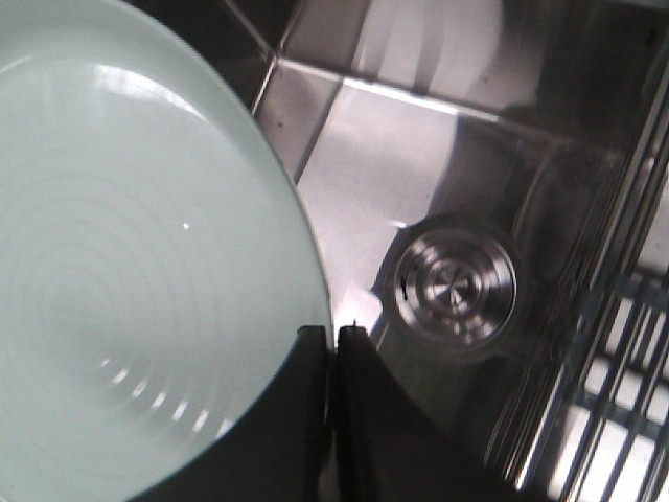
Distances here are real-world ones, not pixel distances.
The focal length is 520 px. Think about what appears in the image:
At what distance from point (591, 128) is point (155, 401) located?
1.320ft

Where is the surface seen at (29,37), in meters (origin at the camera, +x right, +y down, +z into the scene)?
(-0.088, -0.057, 0.150)

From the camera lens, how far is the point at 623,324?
1.017 feet

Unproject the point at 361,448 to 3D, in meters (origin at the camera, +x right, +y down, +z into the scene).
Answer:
(0.004, 0.029, 0.071)

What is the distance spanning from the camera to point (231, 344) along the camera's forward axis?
14.6 centimetres

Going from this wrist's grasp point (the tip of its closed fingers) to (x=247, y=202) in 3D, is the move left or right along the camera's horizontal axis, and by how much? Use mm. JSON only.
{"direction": "left", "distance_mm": 24}

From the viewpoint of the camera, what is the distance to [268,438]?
0.237 feet

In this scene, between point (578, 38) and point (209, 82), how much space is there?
0.950ft

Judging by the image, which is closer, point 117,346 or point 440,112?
point 117,346

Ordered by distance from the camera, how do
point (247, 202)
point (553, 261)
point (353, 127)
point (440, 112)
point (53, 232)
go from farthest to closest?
point (353, 127)
point (440, 112)
point (553, 261)
point (53, 232)
point (247, 202)

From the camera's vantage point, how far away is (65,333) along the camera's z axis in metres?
0.160

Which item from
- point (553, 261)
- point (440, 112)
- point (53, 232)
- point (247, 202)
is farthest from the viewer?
point (440, 112)

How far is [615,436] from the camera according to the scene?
30.9cm

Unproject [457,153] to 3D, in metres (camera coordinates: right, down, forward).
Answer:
(0.122, -0.080, 0.511)

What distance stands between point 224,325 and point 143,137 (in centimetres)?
5.9

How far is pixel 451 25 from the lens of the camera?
0.380 metres

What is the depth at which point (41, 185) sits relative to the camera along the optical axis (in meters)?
0.161

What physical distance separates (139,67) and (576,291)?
0.933 ft

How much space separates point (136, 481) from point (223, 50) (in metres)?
0.454

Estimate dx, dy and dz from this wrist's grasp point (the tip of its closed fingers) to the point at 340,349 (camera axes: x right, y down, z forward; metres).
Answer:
(0.001, -0.007, -0.017)

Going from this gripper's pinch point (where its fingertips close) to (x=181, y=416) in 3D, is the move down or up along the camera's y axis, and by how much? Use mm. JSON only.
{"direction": "down", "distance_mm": 22}

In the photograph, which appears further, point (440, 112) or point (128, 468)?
point (440, 112)

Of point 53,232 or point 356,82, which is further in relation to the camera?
point 356,82

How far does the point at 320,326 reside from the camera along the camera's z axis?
114 mm

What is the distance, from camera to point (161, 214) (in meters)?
0.155

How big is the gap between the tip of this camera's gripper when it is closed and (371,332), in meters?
0.400

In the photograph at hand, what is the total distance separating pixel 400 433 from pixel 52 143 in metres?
0.137
